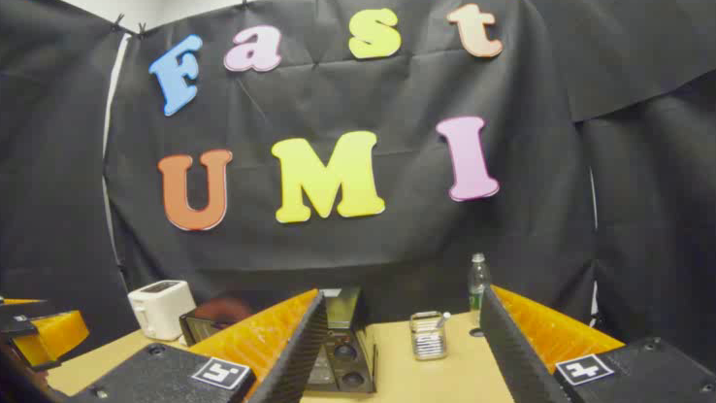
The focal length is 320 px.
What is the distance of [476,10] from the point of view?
3.255 ft

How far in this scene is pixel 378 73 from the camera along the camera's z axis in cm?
101.7

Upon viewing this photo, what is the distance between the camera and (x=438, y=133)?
0.99 m

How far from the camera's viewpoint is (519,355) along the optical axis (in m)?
0.09

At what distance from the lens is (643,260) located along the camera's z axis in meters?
0.62

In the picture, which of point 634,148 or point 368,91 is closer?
point 634,148

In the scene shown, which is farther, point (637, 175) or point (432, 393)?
point (637, 175)

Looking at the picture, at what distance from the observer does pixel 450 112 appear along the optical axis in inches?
39.09

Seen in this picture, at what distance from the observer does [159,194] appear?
1006 mm

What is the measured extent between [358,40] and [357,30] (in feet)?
0.18

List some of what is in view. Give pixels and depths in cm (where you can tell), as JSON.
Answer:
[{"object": "clear holder", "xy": [429, 336]}, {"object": "toaster", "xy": [161, 308], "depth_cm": 68.1}, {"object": "oven", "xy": [343, 351], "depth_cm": 45.8}, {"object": "bottle", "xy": [477, 283]}, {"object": "table", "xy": [455, 399], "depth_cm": 43.2}]

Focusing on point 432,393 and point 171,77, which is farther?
point 171,77

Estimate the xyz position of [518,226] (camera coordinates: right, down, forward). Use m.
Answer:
(0.525, 0.105, 0.932)

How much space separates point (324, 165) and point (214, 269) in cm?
56.8

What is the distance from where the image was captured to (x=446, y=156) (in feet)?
3.20

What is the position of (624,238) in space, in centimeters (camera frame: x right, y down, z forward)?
(82.9, 16.3, 71.5)

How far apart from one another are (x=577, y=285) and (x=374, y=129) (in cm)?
96.0

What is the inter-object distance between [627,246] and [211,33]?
5.914 feet
